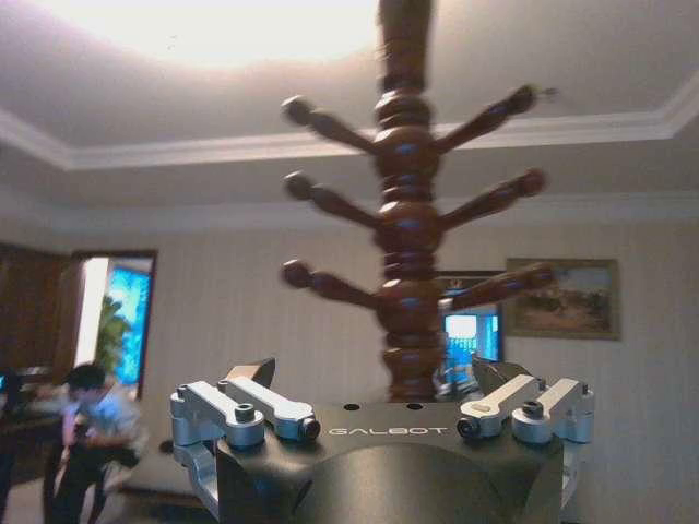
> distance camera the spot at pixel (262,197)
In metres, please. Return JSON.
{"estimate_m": 3.739}
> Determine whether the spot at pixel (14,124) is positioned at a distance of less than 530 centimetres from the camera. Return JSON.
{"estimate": true}
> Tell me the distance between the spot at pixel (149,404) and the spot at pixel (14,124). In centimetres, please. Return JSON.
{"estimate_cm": 239.3}
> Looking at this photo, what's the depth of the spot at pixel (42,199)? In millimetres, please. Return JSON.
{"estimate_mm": 3974}
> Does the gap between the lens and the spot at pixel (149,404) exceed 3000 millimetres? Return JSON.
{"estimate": true}
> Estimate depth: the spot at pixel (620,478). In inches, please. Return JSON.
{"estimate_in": 119.6}
